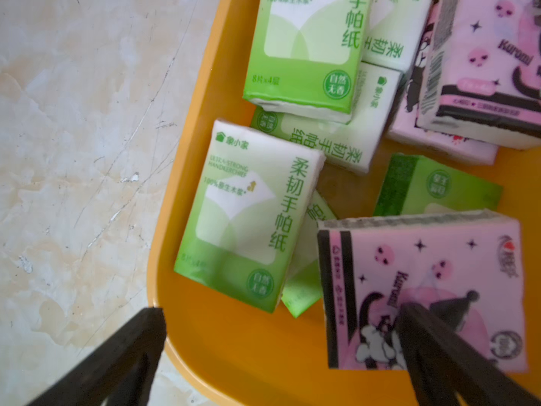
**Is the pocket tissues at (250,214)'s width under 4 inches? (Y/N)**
Y

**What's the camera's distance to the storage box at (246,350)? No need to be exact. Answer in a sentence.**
The estimated depth of the storage box at (246,350) from the camera is 5 inches.

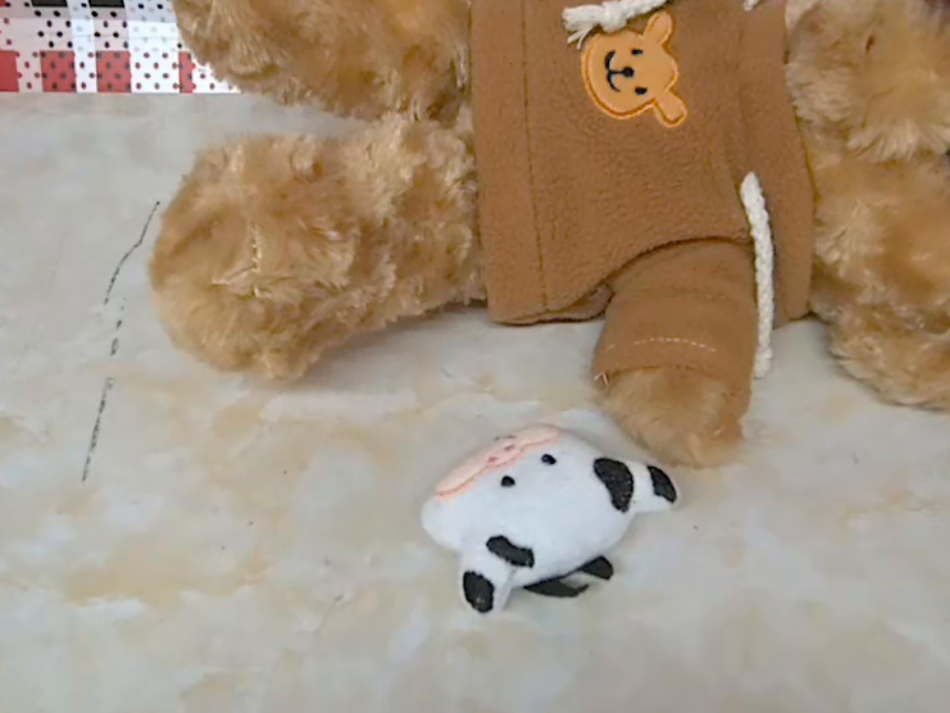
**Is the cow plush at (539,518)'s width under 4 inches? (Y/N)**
Y

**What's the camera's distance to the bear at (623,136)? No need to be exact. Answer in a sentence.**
The estimated depth of the bear at (623,136) from the camera is 10 inches.

